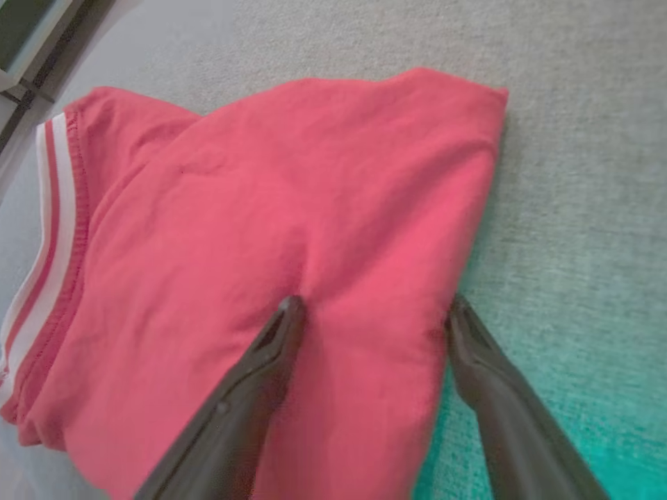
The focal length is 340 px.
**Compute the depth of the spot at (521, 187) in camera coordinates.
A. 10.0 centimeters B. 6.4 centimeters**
A. 10.0 centimeters

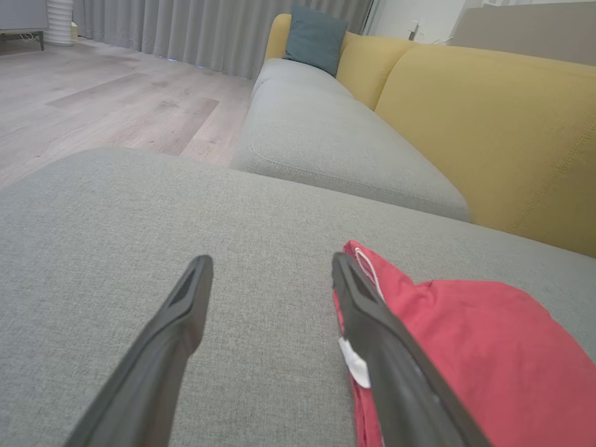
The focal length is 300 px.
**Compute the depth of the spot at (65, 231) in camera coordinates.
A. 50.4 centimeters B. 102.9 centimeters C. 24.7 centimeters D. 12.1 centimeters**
C. 24.7 centimeters

